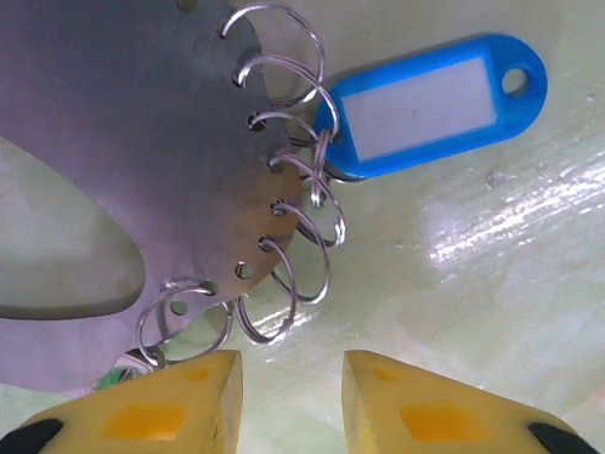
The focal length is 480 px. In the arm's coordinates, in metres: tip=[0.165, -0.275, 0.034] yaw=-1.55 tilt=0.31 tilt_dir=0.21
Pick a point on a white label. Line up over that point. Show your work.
White label: at (437, 112)
Spot straight below the gripper: (297, 299)
Error right in the picture ≈ 0.030 m
Error up in the picture ≈ 0.045 m
Picture right, in the arm's axes = (cos(yaw), sin(yaw)) = (cos(-1.55), sin(-1.55)) = (0.021, -1.000)
Picture up, in the arm's axes = (-sin(yaw), cos(yaw)) = (1.000, 0.021)
Move = error right * picture right + error up * picture up = 0.030 * (0.021, -1.000) + 0.045 * (1.000, 0.021) = (0.046, -0.029) m
New position = tip + move = (0.165, -0.275) + (0.046, -0.029) = (0.211, -0.304) m
Distance to move = sqrt(0.046^2 + (-0.029)^2) = 0.054 m
Lined up before the move (within 0.02 m)? 0.054 >= 0.02, so no
